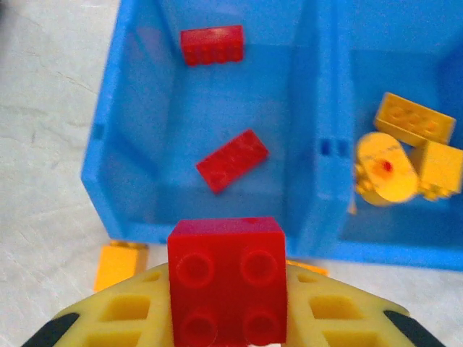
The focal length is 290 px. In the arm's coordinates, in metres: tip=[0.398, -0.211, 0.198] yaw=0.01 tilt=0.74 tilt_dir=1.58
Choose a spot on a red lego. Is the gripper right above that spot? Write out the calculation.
Red lego: pixel (227, 263)
Going straight down, the gripper lands at: (229, 281)
Gap right in the picture ≈ 0.000 m
Gap up in the picture ≈ 0.006 m
Picture right, in the arm's axes = (cos(yaw), sin(yaw)) = (cos(0.01), sin(0.01)) = (1.000, 0.010)
Picture up, in the arm's axes = (-sin(yaw), cos(yaw)) = (-0.010, 1.000)
Move = gap right * picture right + gap up * picture up = 0.000 * (1.000, 0.010) + 0.006 * (-0.010, 1.000) = (0.000, 0.006) m
Target = tip + move = (0.398, -0.211) + (0.000, 0.006) = (0.398, -0.205) m
Distance to move = sqrt(0.000^2 + 0.006^2) = 0.006 m
Lined up (within 0.02 m)? 0.006 < 0.02, so yes
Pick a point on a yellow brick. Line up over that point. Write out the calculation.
Yellow brick: pixel (123, 259)
Going straight down, the gripper lands at: (229, 281)
Gap right in the picture ≈ -0.088 m
Gap up in the picture ≈ 0.007 m
Picture right, in the arm's axes = (cos(yaw), sin(yaw)) = (cos(0.01), sin(0.01)) = (1.000, 0.010)
Picture up, in the arm's axes = (-sin(yaw), cos(yaw)) = (-0.010, 1.000)
Move = gap right * picture right + gap up * picture up = -0.088 * (1.000, 0.010) + 0.007 * (-0.010, 1.000) = (-0.088, 0.006) m
Target = tip + move = (0.398, -0.211) + (-0.088, 0.006) = (0.310, -0.205) m
Distance to move = sqrt((-0.088)^2 + 0.006^2) = 0.088 m
Lined up before the move (within 0.02 m)? 0.088 >= 0.02, so no
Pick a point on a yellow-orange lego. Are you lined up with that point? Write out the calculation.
Yellow-orange lego: pixel (410, 122)
Going straight down, the gripper lands at: (229, 281)
Gap right in the picture ≈ 0.172 m
Gap up in the picture ≈ 0.127 m
Picture right, in the arm's axes = (cos(yaw), sin(yaw)) = (cos(0.01), sin(0.01)) = (1.000, 0.010)
Picture up, in the arm's axes = (-sin(yaw), cos(yaw)) = (-0.010, 1.000)
Move = gap right * picture right + gap up * picture up = 0.172 * (1.000, 0.010) + 0.127 * (-0.010, 1.000) = (0.171, 0.129) m
Target = tip + move = (0.398, -0.211) + (0.171, 0.129) = (0.569, -0.082) m
Distance to move = sqrt(0.171^2 + 0.129^2) = 0.214 m
Lined up (within 0.02 m)? 0.214 >= 0.02, so no
